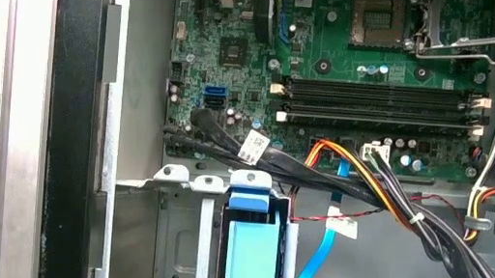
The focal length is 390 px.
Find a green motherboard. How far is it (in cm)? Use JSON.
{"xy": [344, 19], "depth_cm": 29.5}
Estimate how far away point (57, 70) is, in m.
0.15
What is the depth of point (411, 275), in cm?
31.4
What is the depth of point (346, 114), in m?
0.29
